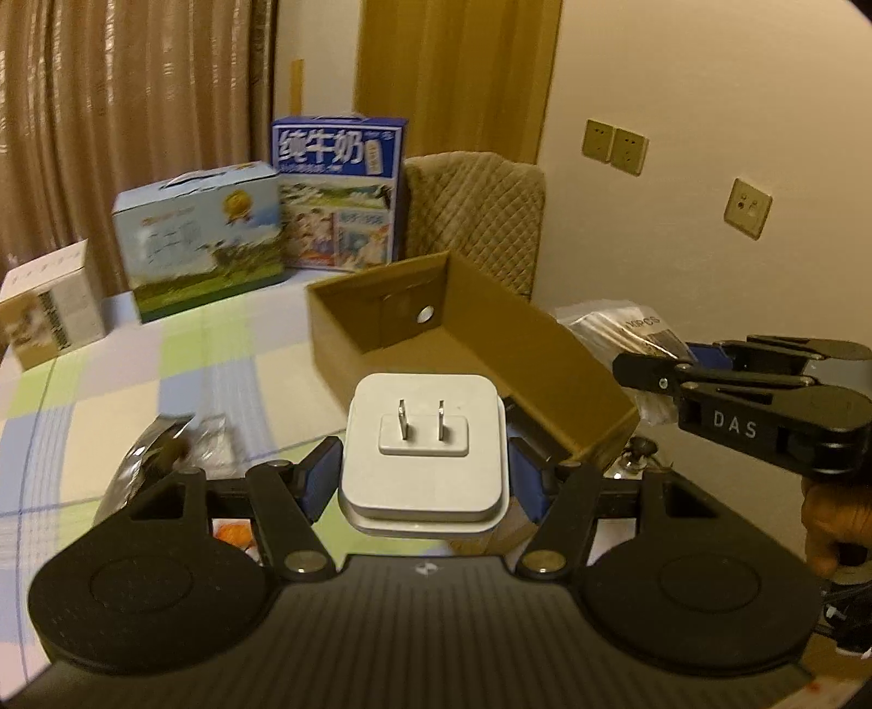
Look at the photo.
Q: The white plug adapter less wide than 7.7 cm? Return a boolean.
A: true
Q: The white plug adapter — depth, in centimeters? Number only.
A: 13.2
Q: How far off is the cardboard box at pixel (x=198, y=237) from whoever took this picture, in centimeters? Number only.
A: 54.3
